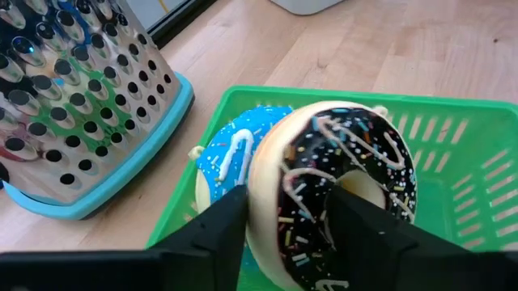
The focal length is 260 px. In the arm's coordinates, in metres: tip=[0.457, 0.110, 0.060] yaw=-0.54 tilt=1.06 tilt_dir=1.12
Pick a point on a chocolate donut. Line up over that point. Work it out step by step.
Chocolate donut: at (306, 206)
Going straight down, the gripper lands at: (285, 193)
Offset right in the picture ≈ 0.008 m
Offset up in the picture ≈ -0.015 m
Picture right, in the arm's axes = (cos(yaw), sin(yaw)) = (cos(-0.54), sin(-0.54)) = (0.858, -0.514)
Picture up, in the arm's axes = (-sin(yaw), cos(yaw)) = (0.514, 0.858)
Move = offset right · picture right + offset up · picture up = 0.008 · (0.858, -0.514) + (-0.015) · (0.514, 0.858) = (-0.001, -0.017) m
New position = tip + move = (0.457, 0.110) + (-0.001, -0.017) = (0.456, 0.093) m
Length of the move = √((-0.001)² + (-0.017)²) = 0.017 m
Already lined up (within 0.02 m)? 0.017 < 0.02, so yes
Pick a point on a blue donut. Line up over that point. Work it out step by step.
Blue donut: at (231, 158)
Going straight down, the gripper lands at: (285, 193)
Offset right in the picture ≈ -0.022 m
Offset up in the picture ≈ 0.016 m
Picture right, in the arm's axes = (cos(yaw), sin(yaw)) = (cos(-0.54), sin(-0.54)) = (0.858, -0.514)
Picture up, in the arm's axes = (-sin(yaw), cos(yaw)) = (0.514, 0.858)
Move = offset right · picture right + offset up · picture up = -0.022 · (0.858, -0.514) + 0.016 · (0.514, 0.858) = (-0.011, 0.025) m
New position = tip + move = (0.457, 0.110) + (-0.011, 0.025) = (0.446, 0.135) m
Length of the move = √((-0.011)² + 0.025²) = 0.027 m
Already lined up (within 0.02 m)? 0.027 ≥ 0.02, so no
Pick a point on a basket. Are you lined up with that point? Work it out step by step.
Basket: at (469, 177)
Going straight down, the gripper lands at: (285, 193)
Offset right in the picture ≈ 0.097 m
Offset up in the picture ≈ 0.021 m
Picture right, in the arm's axes = (cos(yaw), sin(yaw)) = (cos(-0.54), sin(-0.54)) = (0.858, -0.514)
Picture up, in the arm's axes = (-sin(yaw), cos(yaw)) = (0.514, 0.858)
Move = offset right · picture right + offset up · picture up = 0.097 · (0.858, -0.514) + 0.021 · (0.514, 0.858) = (0.094, -0.032) m
New position = tip + move = (0.457, 0.110) + (0.094, -0.032) = (0.551, 0.078) m
Length of the move = √(0.094² + (-0.032)²) = 0.099 m
Lined up (within 0.02 m)? 0.099 ≥ 0.02, so no
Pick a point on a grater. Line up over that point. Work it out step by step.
Grater: at (73, 98)
Going straight down, the gripper lands at: (285, 193)
Offset right in the picture ≈ -0.115 m
Offset up in the picture ≈ 0.060 m
Picture right, in the arm's axes = (cos(yaw), sin(yaw)) = (cos(-0.54), sin(-0.54)) = (0.858, -0.514)
Picture up, in the arm's axes = (-sin(yaw), cos(yaw)) = (0.514, 0.858)
Move = offset right · picture right + offset up · picture up = -0.115 · (0.858, -0.514) + 0.060 · (0.514, 0.858) = (-0.068, 0.111) m
New position = tip + move = (0.457, 0.110) + (-0.068, 0.111) = (0.389, 0.221) m
Length of the move = √((-0.068)² + 0.111²) = 0.130 m
Already lined up (within 0.02 m)? 0.130 ≥ 0.02, so no
